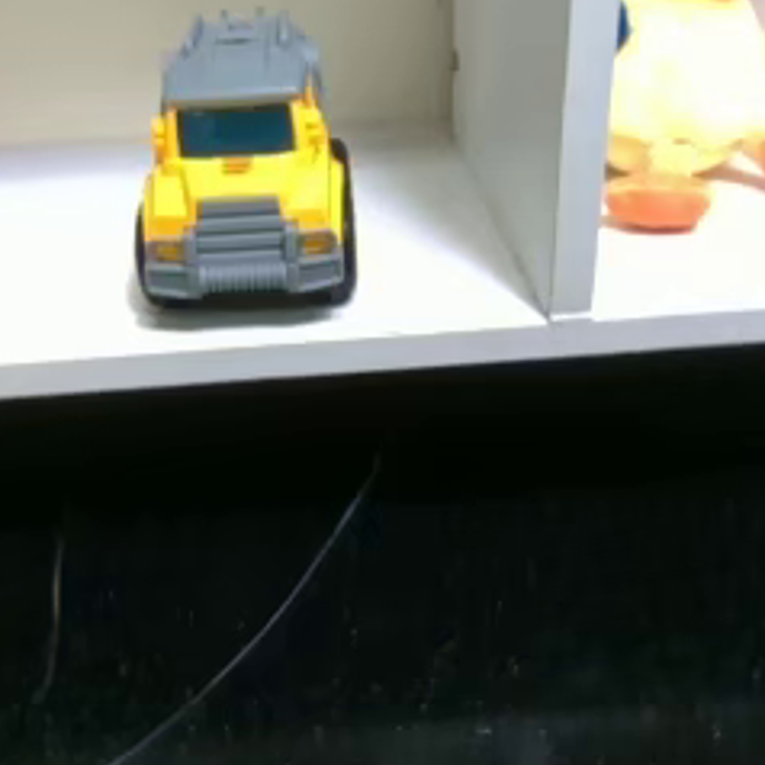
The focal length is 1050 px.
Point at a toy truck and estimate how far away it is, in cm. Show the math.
Location: (249, 184)
Opposite edges: (241, 21), (246, 300)
Size in pixels = √((246 - 241)² + (300 - 21)²) = 279 px
Real size ≈ 8.2 cm
Distance = focal length · real size / size in pixels = 1050 · 8.2 / 279 = 30.9 cm
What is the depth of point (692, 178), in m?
0.344
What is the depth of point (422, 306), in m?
0.310
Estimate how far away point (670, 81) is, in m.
0.337
